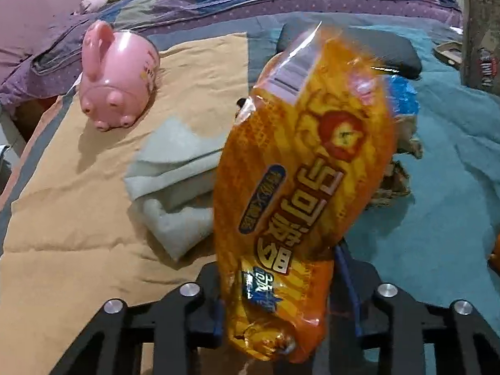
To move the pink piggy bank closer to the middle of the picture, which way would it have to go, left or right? right
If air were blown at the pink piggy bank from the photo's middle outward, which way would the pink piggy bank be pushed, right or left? left
